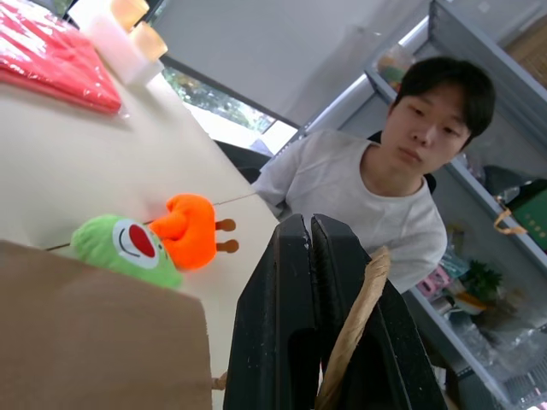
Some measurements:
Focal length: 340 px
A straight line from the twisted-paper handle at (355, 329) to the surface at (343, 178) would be 0.77 metres long.
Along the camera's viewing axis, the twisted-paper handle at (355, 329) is 0.06 metres out.
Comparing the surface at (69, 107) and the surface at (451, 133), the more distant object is the surface at (451, 133).
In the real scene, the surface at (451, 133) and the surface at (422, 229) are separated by 0.24 metres, point to point.
